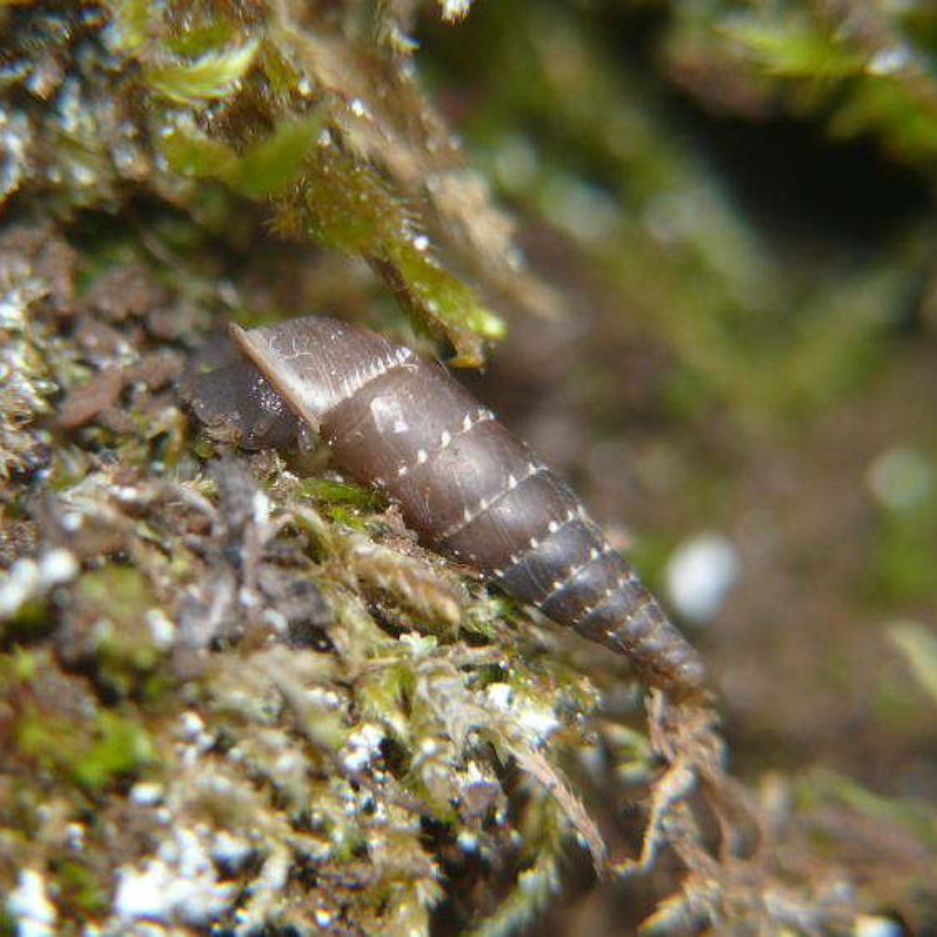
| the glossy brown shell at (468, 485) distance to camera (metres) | 0.021 |
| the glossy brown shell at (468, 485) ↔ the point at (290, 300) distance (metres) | 0.009 |
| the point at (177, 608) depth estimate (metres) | 0.018 |
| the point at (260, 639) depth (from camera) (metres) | 0.018 |
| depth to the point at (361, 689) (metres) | 0.018 |
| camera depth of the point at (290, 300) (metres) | 0.025 |
